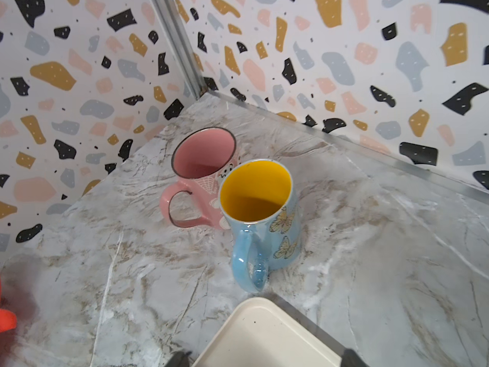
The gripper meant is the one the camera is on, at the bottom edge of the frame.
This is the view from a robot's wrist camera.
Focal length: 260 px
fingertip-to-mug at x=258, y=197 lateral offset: Left by 0.4cm.
